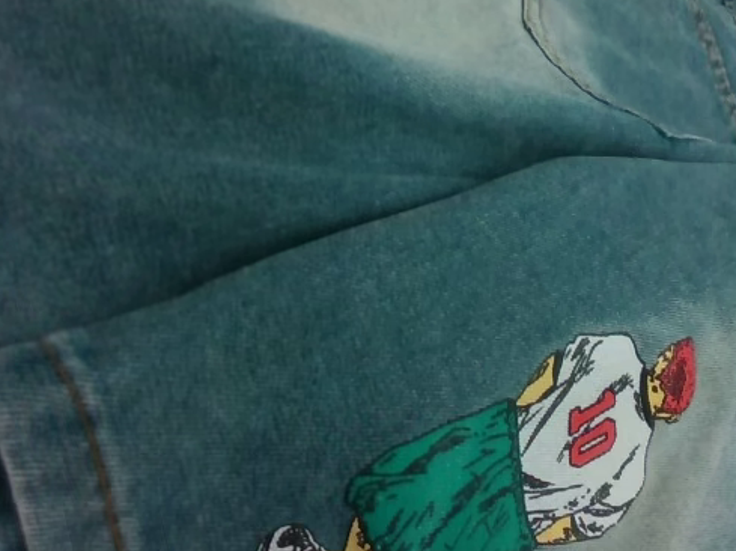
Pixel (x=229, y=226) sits 22 centimetres from the camera.
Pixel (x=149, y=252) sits 21 centimetres from the camera.
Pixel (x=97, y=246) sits 20 centimetres from the camera.
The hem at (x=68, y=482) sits 17 centimetres from the camera.
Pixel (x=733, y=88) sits 40 centimetres from the camera.
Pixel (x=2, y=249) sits 19 centimetres from the camera.
